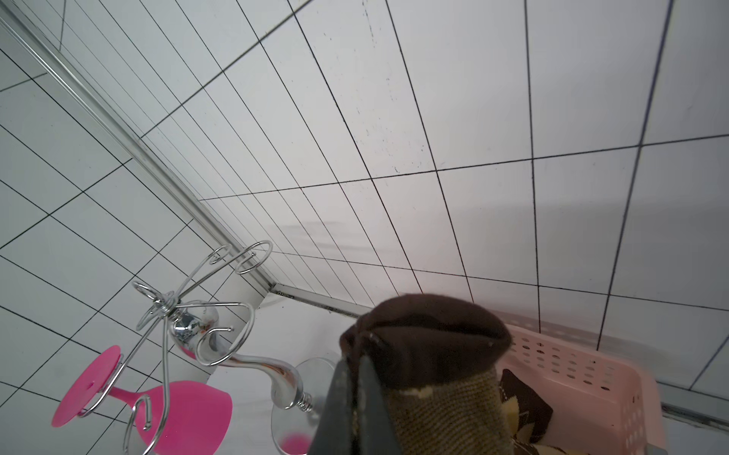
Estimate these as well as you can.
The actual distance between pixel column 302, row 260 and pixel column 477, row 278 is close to 35.9cm.
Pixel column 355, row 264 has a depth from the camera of 46.0cm.
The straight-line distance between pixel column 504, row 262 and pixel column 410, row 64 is 22.1cm.
